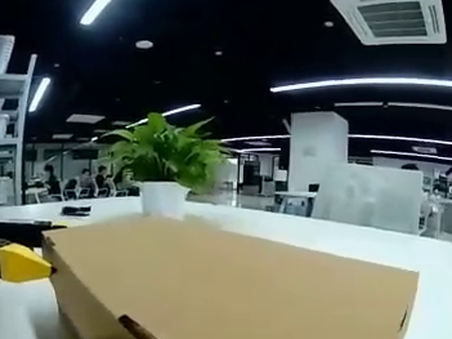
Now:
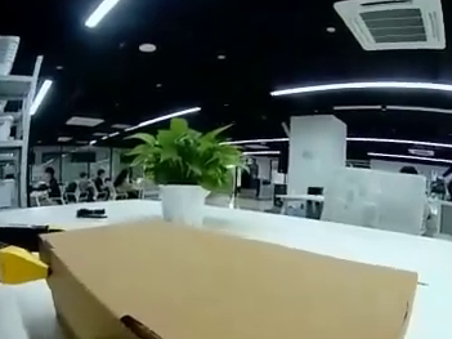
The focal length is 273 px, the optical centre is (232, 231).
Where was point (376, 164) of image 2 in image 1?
[379, 161]
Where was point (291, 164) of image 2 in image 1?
[292, 161]
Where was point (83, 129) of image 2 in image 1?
[83, 126]
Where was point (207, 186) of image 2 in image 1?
[186, 183]
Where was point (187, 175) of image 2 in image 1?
[165, 172]
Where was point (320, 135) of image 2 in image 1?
[321, 132]
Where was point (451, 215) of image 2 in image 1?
[451, 214]
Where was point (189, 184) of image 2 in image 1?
[166, 181]
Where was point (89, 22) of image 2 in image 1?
[84, 19]
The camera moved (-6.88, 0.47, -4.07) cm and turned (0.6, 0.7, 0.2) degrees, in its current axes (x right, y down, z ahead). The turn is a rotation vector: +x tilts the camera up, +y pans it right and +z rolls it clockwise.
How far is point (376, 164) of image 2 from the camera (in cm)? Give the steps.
Same point in image 1: (379, 161)
Lens distortion: too large to triangulate
Estimated depth ~ 512.9 cm
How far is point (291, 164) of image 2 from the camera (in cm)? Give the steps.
Same point in image 1: (292, 161)
Lens distortion: small
Without the rotation = (292, 161) rotated by (-0.6, -0.7, -0.2) degrees = (288, 164)
Shift in x = 288 - 291 = -3 px, too small to triangulate
Estimated depth ~ 520.9 cm
